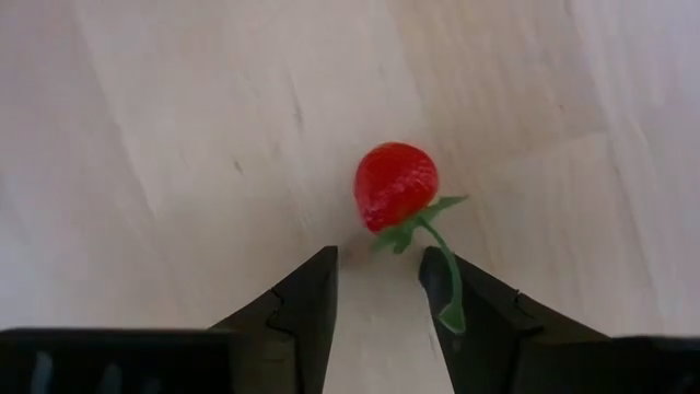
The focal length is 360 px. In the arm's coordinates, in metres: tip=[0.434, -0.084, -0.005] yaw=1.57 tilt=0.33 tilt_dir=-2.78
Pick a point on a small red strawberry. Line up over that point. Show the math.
Small red strawberry: at (397, 181)
Going straight down, the gripper lands at: (385, 262)
Offset right in the picture: about 0.003 m
Offset up in the picture: about 0.025 m
Picture right, in the arm's axes = (cos(yaw), sin(yaw)) = (cos(1.57), sin(1.57)) = (0.001, 1.000)
Picture up, in the arm's axes = (-sin(yaw), cos(yaw)) = (-1.000, 0.001)
Move = offset right * picture right + offset up * picture up = 0.003 * (0.001, 1.000) + 0.025 * (-1.000, 0.001) = (-0.025, 0.003) m
Target = tip + move = (0.434, -0.084) + (-0.025, 0.003) = (0.409, -0.081) m
Distance to move = sqrt((-0.025)^2 + 0.003^2) = 0.025 m
Lined up already (within 0.02 m)? 0.025 >= 0.02, so no
